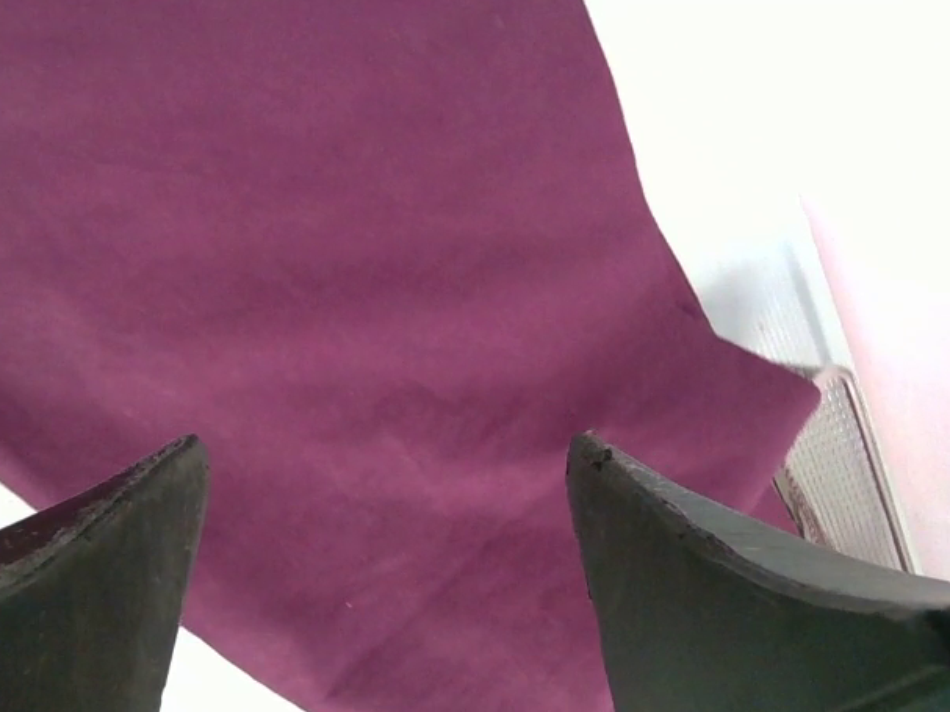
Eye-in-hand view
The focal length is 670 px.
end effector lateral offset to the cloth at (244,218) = left: 5.2 cm
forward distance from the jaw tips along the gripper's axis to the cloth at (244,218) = 11.9 cm
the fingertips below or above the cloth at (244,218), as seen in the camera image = below
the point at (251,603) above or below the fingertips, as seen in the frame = below
